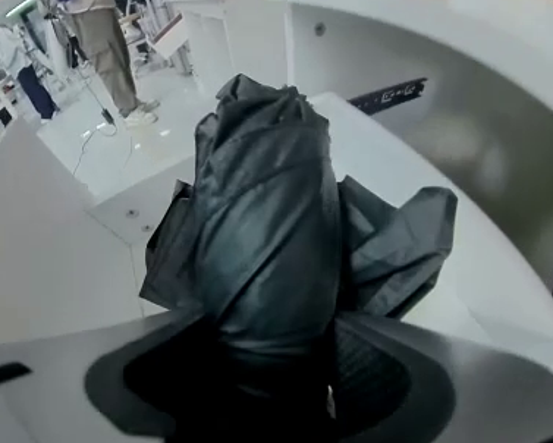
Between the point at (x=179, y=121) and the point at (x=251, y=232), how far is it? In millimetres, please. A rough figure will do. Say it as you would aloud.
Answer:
one thousand six hundred twenty-four millimetres
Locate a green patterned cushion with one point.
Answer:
not visible
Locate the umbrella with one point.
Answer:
(x=266, y=220)
